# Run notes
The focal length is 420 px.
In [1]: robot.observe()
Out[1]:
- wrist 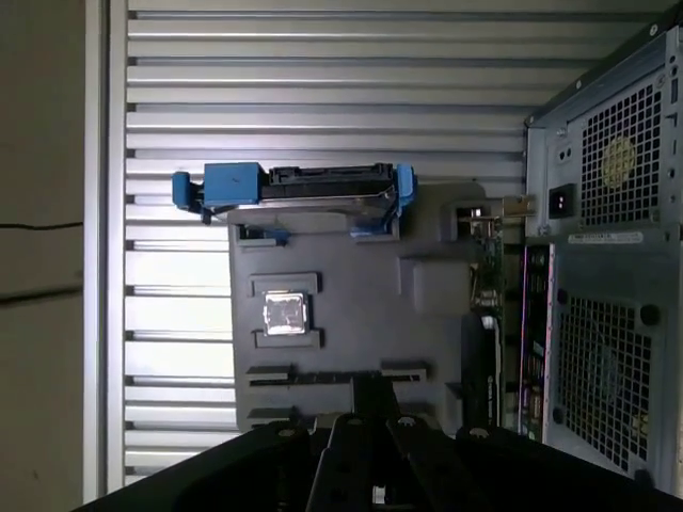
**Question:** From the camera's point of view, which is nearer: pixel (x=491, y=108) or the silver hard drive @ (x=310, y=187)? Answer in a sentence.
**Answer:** Measured from the camera, the closer of pixel (x=491, y=108) and the silver hard drive @ (x=310, y=187) is the silver hard drive @ (x=310, y=187).

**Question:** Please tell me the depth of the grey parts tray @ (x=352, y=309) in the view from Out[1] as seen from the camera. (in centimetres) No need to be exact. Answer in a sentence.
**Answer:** The grey parts tray @ (x=352, y=309) in the view from Out[1] lies at roughly 35 centimetres from the camera.

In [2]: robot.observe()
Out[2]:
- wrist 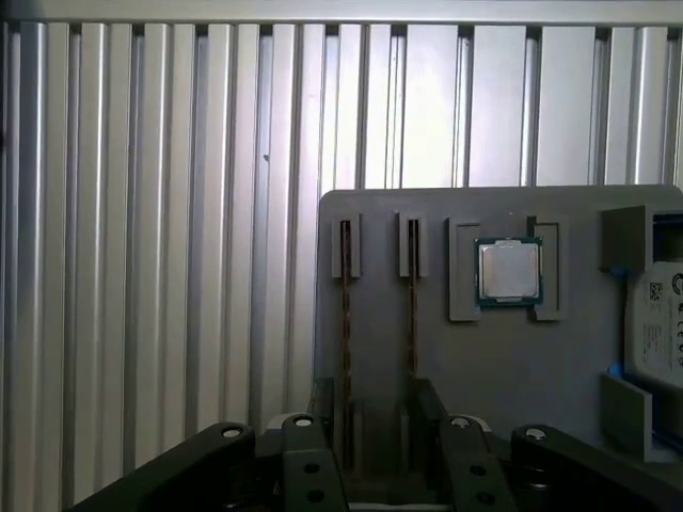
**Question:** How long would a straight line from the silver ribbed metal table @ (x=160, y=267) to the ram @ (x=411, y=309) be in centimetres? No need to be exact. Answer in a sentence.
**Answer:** A string stretched from the silver ribbed metal table @ (x=160, y=267) to the ram @ (x=411, y=309) would measure 15 centimetres.

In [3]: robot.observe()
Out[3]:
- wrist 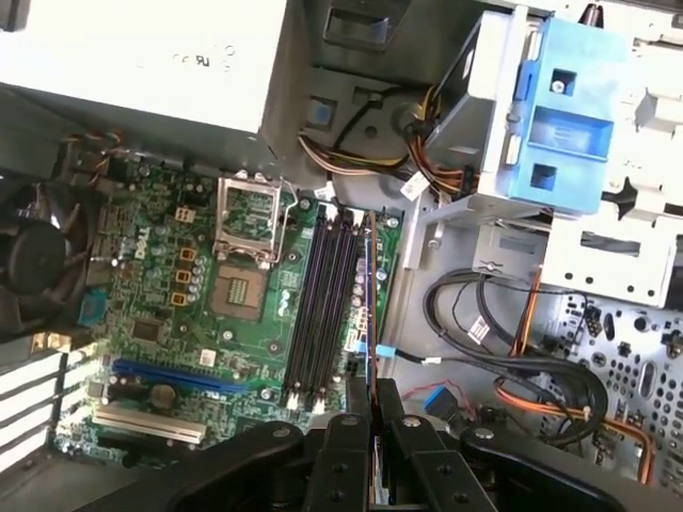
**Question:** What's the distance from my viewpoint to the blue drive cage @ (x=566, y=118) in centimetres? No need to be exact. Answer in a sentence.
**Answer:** In camera coordinates, the blue drive cage @ (x=566, y=118) has a depth of 19 centimetres.

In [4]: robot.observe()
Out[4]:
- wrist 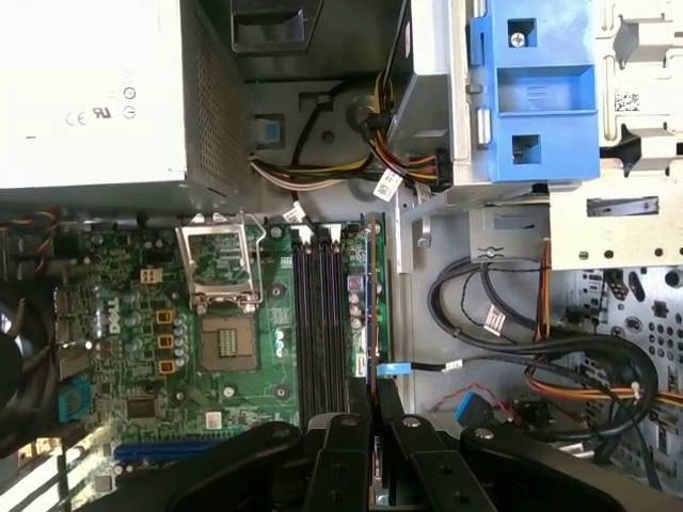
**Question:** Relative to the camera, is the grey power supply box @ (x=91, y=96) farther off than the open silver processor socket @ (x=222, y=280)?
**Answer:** No

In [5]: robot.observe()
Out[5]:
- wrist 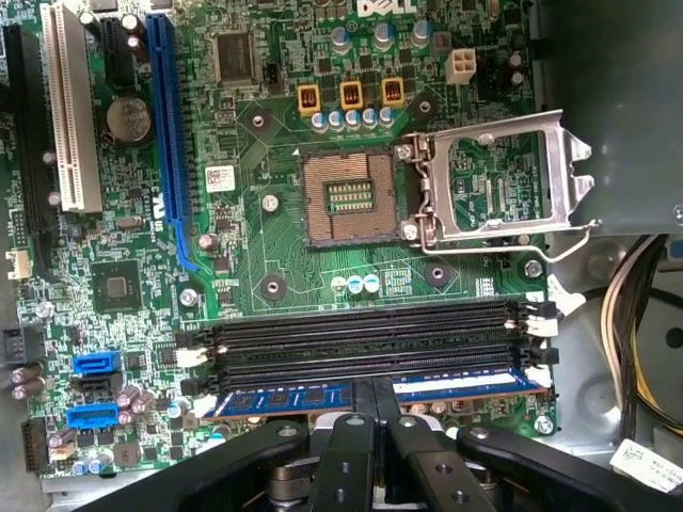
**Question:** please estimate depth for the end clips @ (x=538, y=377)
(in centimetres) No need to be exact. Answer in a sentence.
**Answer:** The end clips @ (x=538, y=377) lie at roughly 17 centimetres from the camera.

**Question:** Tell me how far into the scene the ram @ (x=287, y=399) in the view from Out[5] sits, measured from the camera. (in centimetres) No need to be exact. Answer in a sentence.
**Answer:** The z-distance from the camera to the ram @ (x=287, y=399) in the view from Out[5] is 17 centimetres.

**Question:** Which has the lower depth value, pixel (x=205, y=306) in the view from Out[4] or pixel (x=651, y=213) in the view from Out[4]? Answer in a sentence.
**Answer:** For pixel (x=205, y=306) in the view from Out[4] versus pixel (x=651, y=213) in the view from Out[4], closer to the camera is pixel (x=651, y=213) in the view from Out[4].

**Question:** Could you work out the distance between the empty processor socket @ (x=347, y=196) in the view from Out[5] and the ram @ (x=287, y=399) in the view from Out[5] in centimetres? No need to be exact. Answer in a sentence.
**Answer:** As the crow flies, the empty processor socket @ (x=347, y=196) in the view from Out[5] to the ram @ (x=287, y=399) in the view from Out[5] is 9 centimetres.

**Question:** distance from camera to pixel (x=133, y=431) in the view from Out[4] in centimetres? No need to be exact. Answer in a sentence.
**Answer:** Pixel (x=133, y=431) in the view from Out[4] lies at roughly 31 centimetres from the camera.

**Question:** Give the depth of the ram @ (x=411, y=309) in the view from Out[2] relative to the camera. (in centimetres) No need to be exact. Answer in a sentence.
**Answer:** The ram @ (x=411, y=309) in the view from Out[2] lies at roughly 24 centimetres from the camera.

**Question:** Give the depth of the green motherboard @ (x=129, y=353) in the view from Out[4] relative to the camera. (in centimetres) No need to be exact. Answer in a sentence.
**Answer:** Along the camera's viewing axis, the green motherboard @ (x=129, y=353) in the view from Out[4] is 31 centimetres out.

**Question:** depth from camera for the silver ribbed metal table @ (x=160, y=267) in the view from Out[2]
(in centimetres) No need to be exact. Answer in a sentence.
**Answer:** The estimated depth of the silver ribbed metal table @ (x=160, y=267) in the view from Out[2] from the camera is 26 centimetres.

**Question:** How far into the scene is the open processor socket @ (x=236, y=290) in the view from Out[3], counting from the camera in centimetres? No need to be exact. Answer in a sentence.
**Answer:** The open processor socket @ (x=236, y=290) in the view from Out[3] has a depth from the camera of 34 centimetres.

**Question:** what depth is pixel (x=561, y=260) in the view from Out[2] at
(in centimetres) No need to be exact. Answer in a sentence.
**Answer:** The camera is separated from pixel (x=561, y=260) in the view from Out[2] by 23 centimetres.

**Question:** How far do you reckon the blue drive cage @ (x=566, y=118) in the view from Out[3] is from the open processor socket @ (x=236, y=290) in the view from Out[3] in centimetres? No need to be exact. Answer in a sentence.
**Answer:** Measured point to point, the blue drive cage @ (x=566, y=118) in the view from Out[3] and the open processor socket @ (x=236, y=290) in the view from Out[3] are 26 centimetres apart.

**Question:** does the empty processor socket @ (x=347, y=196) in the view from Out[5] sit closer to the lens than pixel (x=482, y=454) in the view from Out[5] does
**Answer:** No

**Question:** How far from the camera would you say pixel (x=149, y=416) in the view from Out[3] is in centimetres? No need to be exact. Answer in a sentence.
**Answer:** The photo places pixel (x=149, y=416) in the view from Out[3] at a depth of 34 centimetres.

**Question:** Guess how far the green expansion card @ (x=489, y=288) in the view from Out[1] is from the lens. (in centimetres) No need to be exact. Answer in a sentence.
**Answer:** The camera depth at the green expansion card @ (x=489, y=288) in the view from Out[1] is 29 centimetres.

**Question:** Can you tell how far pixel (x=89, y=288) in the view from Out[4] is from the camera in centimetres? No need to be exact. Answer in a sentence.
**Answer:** Relative to the camera, pixel (x=89, y=288) in the view from Out[4] sits at a depth of 31 centimetres.

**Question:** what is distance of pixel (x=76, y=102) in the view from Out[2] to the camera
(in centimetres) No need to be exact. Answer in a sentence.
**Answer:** Along the camera's viewing axis, pixel (x=76, y=102) in the view from Out[2] is 26 centimetres out.

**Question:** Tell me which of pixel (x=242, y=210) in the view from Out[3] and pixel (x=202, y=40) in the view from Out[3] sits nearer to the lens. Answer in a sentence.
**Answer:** From the camera's viewpoint, the closer of pixel (x=242, y=210) in the view from Out[3] and pixel (x=202, y=40) in the view from Out[3] is pixel (x=202, y=40) in the view from Out[3].

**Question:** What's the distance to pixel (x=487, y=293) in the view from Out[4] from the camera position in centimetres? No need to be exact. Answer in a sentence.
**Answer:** The camera sees pixel (x=487, y=293) in the view from Out[4] at a depth of 30 centimetres.

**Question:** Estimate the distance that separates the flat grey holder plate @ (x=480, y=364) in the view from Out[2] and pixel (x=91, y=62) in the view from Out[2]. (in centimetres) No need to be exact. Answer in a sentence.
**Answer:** A straight line from the flat grey holder plate @ (x=480, y=364) in the view from Out[2] to pixel (x=91, y=62) in the view from Out[2] would be 30 centimetres long.

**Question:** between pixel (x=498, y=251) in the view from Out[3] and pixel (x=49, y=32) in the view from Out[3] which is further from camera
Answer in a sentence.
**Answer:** Comparing how far pixel (x=498, y=251) in the view from Out[3] and pixel (x=49, y=32) in the view from Out[3] are from the camera, the farther is pixel (x=498, y=251) in the view from Out[3].

